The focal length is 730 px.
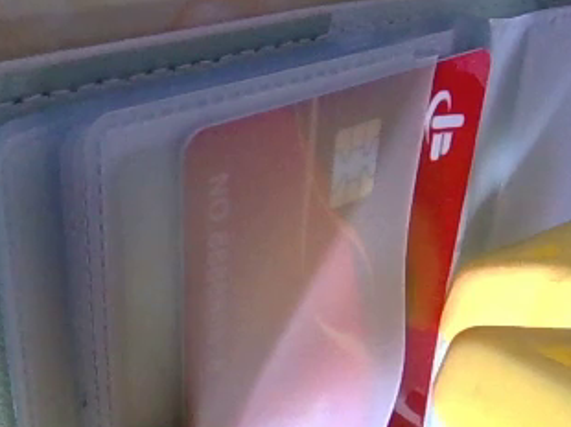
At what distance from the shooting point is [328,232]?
0.317ft

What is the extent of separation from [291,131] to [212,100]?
1.2 cm

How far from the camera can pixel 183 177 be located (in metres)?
0.076

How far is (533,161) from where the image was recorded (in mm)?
132

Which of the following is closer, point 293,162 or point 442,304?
point 293,162

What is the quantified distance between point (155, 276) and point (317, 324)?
0.031 metres

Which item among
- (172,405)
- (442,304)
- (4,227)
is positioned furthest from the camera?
(442,304)

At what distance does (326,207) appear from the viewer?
0.095 meters

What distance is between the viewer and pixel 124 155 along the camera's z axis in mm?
70

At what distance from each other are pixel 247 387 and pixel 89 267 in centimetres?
3.3

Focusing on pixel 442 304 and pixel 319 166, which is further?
pixel 442 304

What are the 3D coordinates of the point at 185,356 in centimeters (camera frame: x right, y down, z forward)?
(-1.2, 1.7, 8.6)

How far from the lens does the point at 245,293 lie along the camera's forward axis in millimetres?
89

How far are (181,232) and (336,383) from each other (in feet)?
0.146

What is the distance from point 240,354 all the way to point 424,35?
5.0 cm

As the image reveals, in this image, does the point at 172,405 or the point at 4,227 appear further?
the point at 172,405

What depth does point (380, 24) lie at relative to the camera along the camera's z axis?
100mm

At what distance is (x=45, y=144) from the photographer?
2.66 inches

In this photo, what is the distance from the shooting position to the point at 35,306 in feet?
0.242

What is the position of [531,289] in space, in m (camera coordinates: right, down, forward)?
(0.039, 0.012, 0.122)

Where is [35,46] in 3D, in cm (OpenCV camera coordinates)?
(-2.5, -1.7, 7.0)

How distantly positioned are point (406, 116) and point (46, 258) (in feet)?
0.170

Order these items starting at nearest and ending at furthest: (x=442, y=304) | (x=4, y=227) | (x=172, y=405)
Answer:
(x=4, y=227)
(x=172, y=405)
(x=442, y=304)
